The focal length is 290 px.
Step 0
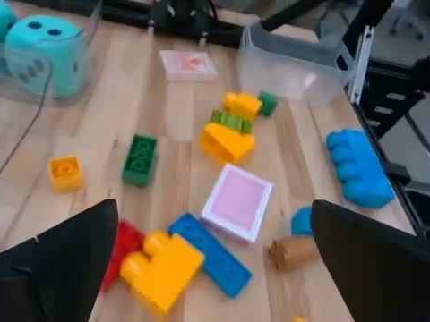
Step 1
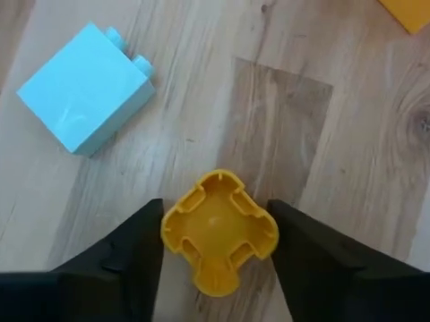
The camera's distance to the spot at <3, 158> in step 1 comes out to 11.4 centimeters.
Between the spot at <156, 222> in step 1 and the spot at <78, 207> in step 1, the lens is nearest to the spot at <156, 222> in step 1.
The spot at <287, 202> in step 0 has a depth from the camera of 39.4 centimeters.
